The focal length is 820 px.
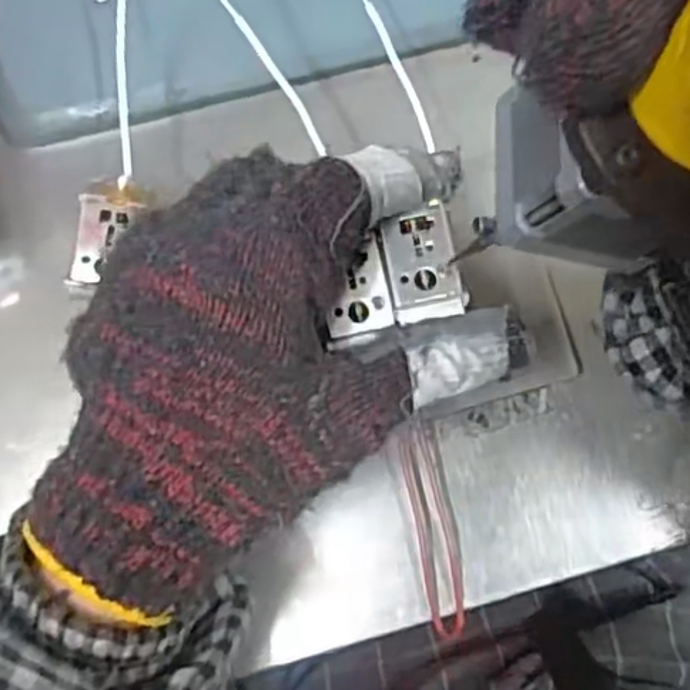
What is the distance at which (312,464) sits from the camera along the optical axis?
9.19 inches

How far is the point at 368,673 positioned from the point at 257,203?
40.8 cm

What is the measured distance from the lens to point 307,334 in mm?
231

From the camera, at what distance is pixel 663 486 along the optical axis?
31.6cm

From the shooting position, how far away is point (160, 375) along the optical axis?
223 mm

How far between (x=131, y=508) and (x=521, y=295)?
0.170 m

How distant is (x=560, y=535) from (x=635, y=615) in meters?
0.223

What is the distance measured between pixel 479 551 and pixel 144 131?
22.3cm

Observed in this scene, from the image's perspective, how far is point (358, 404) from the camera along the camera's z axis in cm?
23.5

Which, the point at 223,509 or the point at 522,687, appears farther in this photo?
the point at 522,687

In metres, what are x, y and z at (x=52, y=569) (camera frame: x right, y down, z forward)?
(-0.076, 0.058, 0.231)

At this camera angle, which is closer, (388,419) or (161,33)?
(388,419)

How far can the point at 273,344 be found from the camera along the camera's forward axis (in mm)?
225

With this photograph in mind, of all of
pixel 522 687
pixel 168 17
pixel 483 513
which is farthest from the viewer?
pixel 522 687

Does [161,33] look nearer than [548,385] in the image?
No

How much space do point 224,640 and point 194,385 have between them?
81 mm

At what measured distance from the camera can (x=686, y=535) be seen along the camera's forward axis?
0.313 metres

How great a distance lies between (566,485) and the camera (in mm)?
319

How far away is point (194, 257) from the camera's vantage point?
226 millimetres

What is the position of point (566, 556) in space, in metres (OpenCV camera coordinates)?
(0.084, 0.080, 0.315)

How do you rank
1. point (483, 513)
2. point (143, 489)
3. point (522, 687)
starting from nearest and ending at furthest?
point (143, 489) → point (483, 513) → point (522, 687)

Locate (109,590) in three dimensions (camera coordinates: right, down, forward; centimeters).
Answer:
(-5.9, 6.2, 22.5)

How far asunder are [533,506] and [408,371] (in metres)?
0.111
